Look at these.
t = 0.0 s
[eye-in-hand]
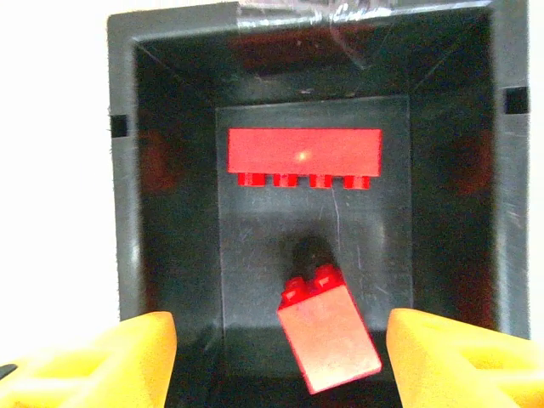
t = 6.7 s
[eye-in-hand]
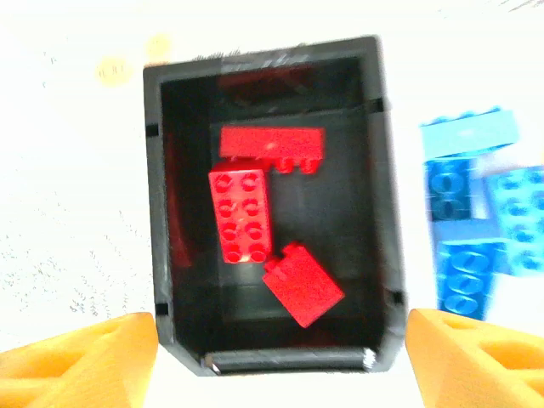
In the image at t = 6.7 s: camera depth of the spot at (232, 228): 20.5 centimeters.
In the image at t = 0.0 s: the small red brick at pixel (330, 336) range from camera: 13.3 centimeters.
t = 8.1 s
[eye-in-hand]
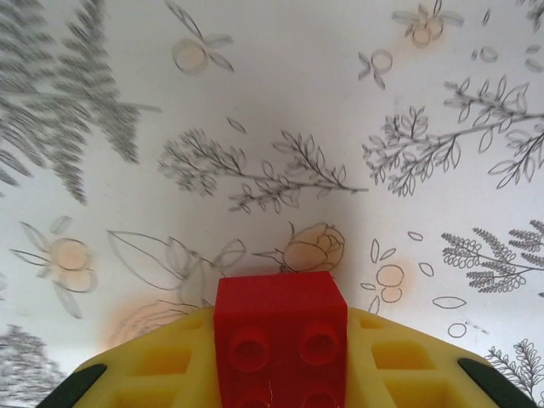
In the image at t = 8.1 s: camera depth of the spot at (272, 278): 9.2 centimeters.
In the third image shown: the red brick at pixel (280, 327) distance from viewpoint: 7.7 centimeters.
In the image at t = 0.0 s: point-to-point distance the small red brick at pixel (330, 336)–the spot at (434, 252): 5.4 centimeters.
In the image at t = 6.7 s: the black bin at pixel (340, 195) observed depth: 22.9 centimeters.
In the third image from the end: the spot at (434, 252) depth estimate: 13.4 centimeters.
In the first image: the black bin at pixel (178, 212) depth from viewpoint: 12.8 centimeters.
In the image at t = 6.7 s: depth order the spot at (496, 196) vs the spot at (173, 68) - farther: The spot at (496, 196).
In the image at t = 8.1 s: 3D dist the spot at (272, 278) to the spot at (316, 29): 6.9 centimeters.
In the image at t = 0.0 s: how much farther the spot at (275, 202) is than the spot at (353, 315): 3.9 centimeters.
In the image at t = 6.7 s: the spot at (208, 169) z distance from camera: 23.0 centimeters.
